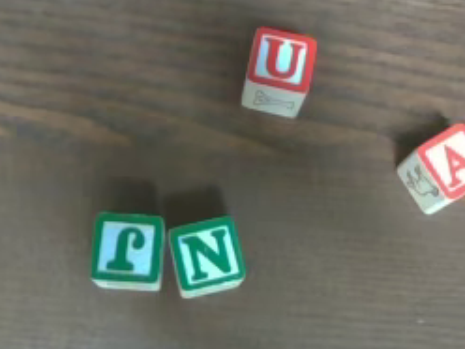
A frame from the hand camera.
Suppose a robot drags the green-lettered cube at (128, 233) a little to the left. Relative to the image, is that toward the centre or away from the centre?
Away from the centre
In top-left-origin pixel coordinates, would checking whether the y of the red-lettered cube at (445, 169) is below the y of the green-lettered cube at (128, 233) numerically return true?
Yes
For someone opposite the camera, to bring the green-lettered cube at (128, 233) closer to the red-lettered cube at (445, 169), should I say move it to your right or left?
Left
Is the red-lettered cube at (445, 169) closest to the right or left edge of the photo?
Right
